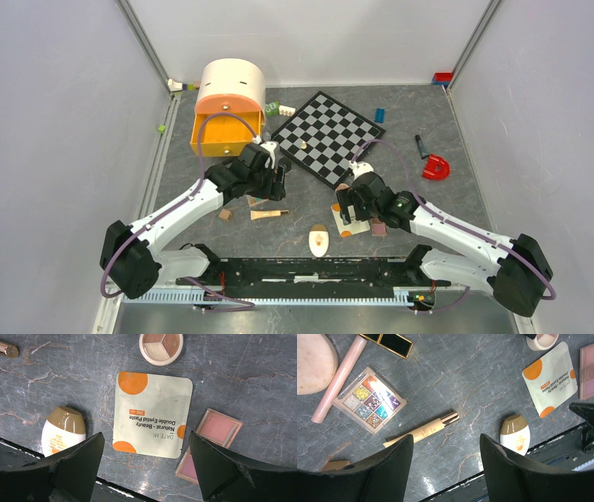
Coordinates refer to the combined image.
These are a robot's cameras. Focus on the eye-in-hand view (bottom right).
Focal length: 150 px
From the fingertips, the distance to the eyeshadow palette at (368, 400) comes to 13.6 centimetres.
